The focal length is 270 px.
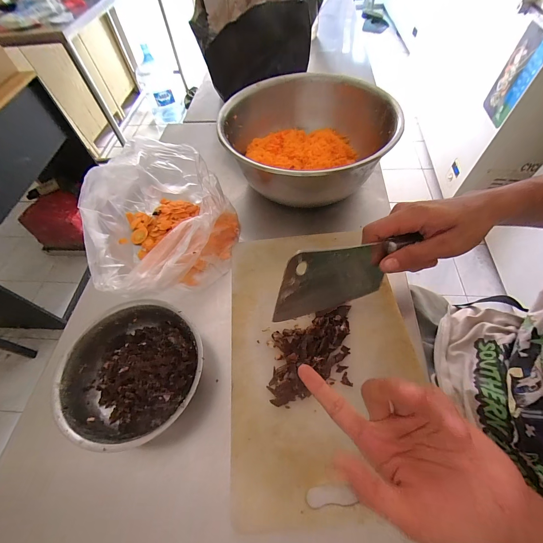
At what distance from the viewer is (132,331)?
367 mm

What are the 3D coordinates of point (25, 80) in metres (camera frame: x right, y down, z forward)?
(-0.885, -0.687, 0.971)

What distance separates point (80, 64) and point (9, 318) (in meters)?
1.109

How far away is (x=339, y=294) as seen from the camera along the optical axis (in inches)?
10.97

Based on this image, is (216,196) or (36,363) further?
(36,363)

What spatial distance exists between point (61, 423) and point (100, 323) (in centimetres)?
10.9

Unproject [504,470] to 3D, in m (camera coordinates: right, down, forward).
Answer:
(0.166, 0.142, 0.193)

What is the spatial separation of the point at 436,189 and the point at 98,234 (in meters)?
1.906

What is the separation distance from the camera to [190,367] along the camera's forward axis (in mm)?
332

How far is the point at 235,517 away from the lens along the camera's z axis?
257mm

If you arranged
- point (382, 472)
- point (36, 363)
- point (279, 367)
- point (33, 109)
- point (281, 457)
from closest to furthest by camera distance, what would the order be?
point (382, 472) < point (281, 457) < point (279, 367) < point (33, 109) < point (36, 363)

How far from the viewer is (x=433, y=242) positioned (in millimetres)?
269

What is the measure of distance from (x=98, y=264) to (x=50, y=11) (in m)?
1.417

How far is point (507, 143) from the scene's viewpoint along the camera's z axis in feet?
3.736

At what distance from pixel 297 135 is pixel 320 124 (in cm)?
5.4

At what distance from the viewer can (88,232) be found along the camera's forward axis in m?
0.372

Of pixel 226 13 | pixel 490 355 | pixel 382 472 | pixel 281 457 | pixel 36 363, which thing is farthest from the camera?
pixel 36 363

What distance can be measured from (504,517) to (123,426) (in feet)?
1.115

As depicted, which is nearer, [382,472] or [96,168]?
[382,472]

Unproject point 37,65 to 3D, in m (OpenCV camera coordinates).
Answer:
(-1.225, -1.075, 1.413)

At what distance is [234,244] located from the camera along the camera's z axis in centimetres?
44.2

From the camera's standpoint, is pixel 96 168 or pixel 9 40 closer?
pixel 96 168

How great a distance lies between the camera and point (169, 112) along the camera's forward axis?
1999 millimetres
